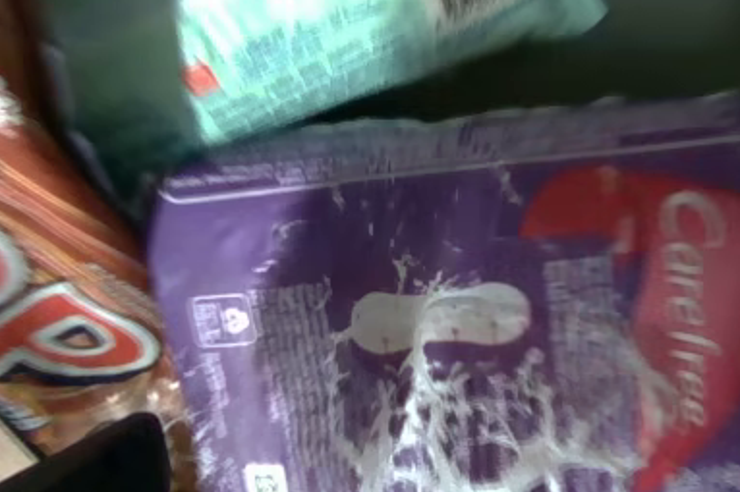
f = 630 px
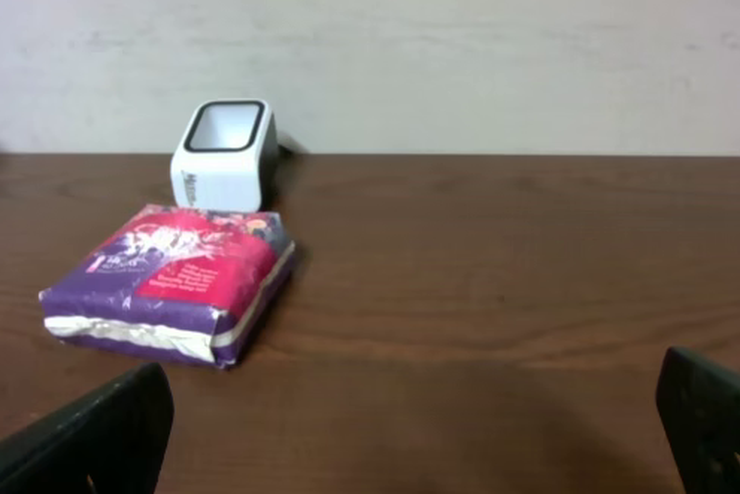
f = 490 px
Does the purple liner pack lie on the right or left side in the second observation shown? left
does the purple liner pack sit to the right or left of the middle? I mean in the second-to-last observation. right
